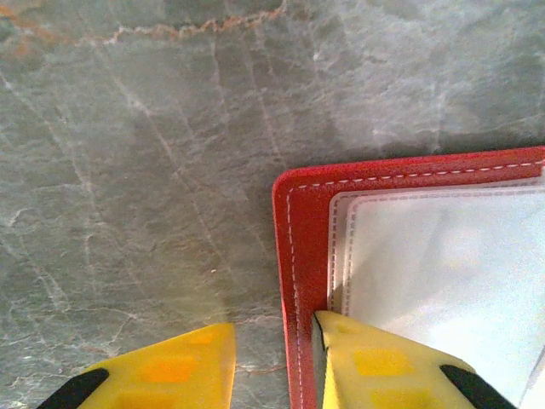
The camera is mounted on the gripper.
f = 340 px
- How far off is the bench located at (x=127, y=170) from whoever took this picture? In centimetres, please. Return JSON.
- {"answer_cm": 7.3}
- Depth reading at point (x=285, y=296)? In centimetres, please. Return JSON.
- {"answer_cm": 8.8}
- what depth is point (x=375, y=61) at
In centimetres, please. Return JSON.
- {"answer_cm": 6.6}
- Measure the straight-line distance from point (x=426, y=117) to point (x=295, y=25). In centimetres, please. Return JSON.
- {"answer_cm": 3.4}
- Is the camera more than 4cm away from point (x=426, y=117)? Return JSON.
- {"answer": true}
- Please compute the straight-line distance between point (x=289, y=198) and the bench located at (x=127, y=170). In centimetres, please. Return JSON.
- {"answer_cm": 3.6}
- camera to point (x=295, y=25) distance pls
In centimetres, please. Return JSON.
- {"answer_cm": 6.2}
- Depth to point (x=506, y=193), please. In centimetres, please. Return JSON.
- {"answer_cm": 7.7}
